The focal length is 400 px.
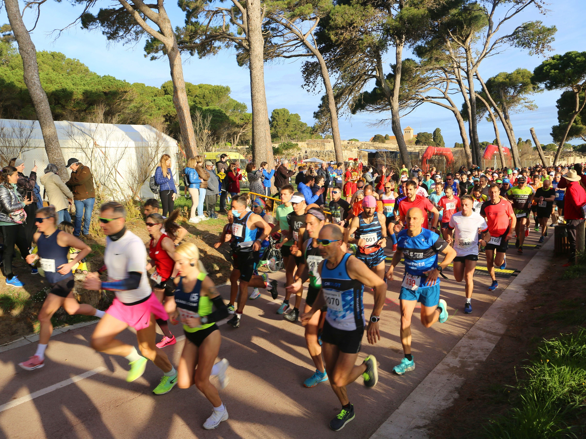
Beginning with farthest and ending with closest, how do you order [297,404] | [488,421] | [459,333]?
1. [459,333]
2. [297,404]
3. [488,421]

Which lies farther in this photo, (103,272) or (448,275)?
(448,275)

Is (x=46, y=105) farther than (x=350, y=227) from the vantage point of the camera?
Yes

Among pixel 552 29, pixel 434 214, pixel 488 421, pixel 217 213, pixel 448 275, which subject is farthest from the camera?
pixel 552 29

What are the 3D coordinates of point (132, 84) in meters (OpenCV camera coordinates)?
(-15.01, -12.62, 37.28)

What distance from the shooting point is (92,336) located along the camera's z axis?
367 cm

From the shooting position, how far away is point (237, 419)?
12.3ft

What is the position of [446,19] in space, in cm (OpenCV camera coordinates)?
(955, -1242, 2482)

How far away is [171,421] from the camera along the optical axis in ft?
12.2

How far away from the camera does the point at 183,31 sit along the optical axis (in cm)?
1779

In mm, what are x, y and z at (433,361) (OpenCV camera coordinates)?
(1702, 1731, 4848)

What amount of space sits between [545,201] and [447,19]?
18.4 m

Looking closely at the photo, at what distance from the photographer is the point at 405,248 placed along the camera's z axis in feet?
15.8

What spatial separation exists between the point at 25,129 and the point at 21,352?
8.14 metres

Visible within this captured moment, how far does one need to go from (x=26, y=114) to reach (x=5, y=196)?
1905cm

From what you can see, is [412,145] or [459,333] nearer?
[459,333]

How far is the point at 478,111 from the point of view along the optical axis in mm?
36825

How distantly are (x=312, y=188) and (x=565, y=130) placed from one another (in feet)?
104

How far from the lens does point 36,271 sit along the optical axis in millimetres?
6794

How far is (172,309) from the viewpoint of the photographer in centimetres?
379

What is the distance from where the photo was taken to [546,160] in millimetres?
43569

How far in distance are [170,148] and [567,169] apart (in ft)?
43.7

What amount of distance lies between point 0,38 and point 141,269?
1471 cm
